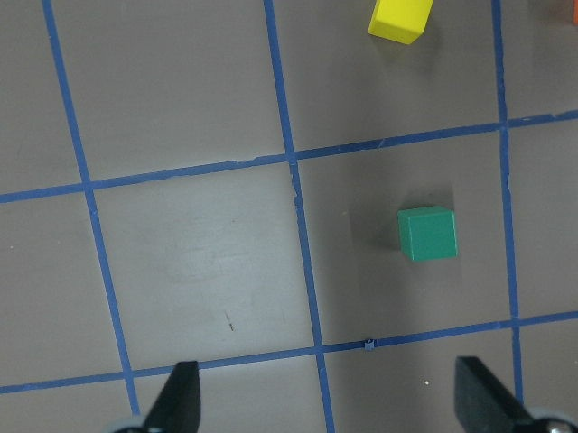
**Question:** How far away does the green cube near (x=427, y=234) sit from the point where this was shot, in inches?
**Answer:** 17 inches

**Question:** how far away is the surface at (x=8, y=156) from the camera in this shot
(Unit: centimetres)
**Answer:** 48 centimetres

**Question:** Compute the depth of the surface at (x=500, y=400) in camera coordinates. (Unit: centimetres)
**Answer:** 11 centimetres

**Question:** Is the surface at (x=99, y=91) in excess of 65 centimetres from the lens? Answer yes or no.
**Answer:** no

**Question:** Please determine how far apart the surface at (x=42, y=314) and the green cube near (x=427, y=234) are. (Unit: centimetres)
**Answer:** 46 centimetres

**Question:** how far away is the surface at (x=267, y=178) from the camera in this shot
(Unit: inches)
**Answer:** 19 inches

